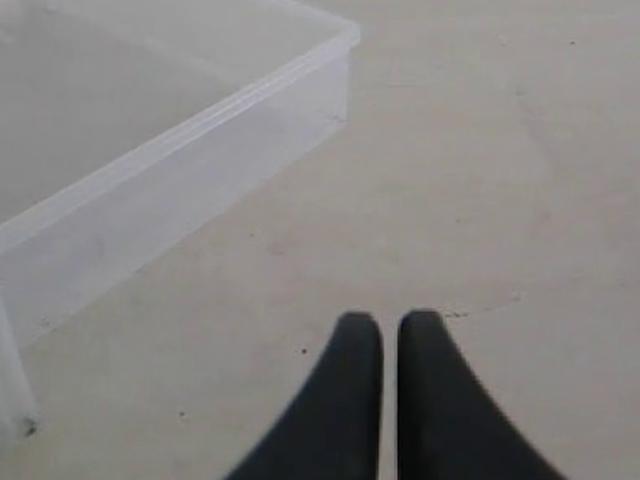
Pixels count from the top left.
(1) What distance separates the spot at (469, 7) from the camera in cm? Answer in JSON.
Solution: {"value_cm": 56.7}
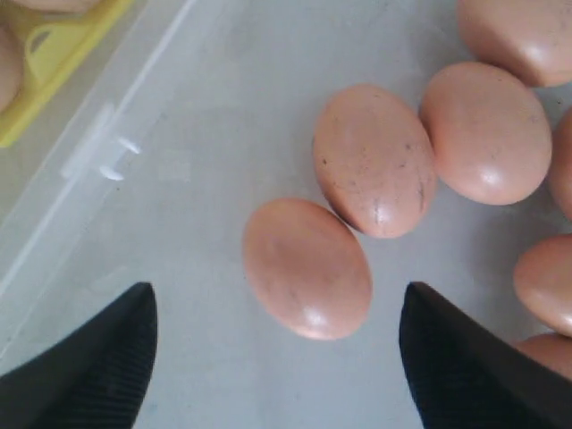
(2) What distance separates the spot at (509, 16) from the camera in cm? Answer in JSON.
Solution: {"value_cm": 15.2}
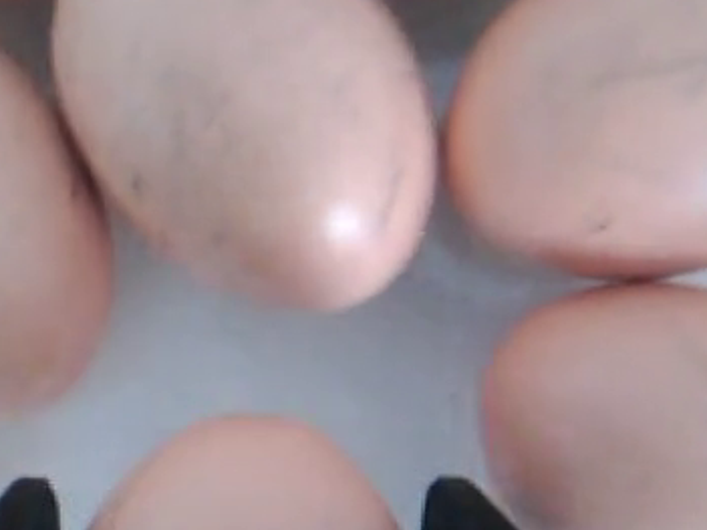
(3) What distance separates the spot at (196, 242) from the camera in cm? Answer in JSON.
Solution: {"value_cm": 11.9}
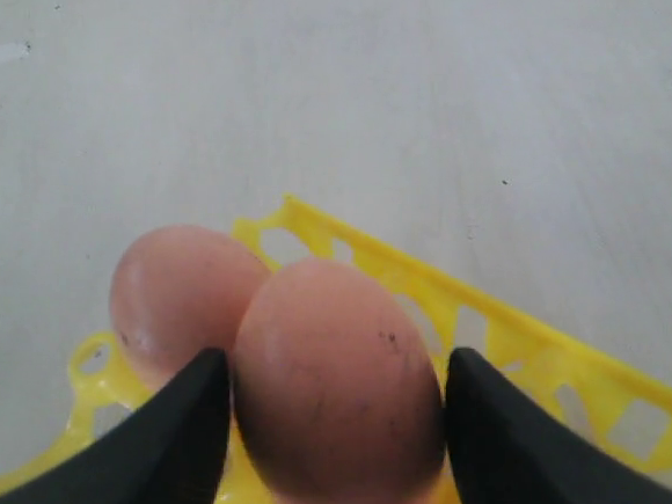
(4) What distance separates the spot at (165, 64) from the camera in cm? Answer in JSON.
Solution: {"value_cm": 30.7}
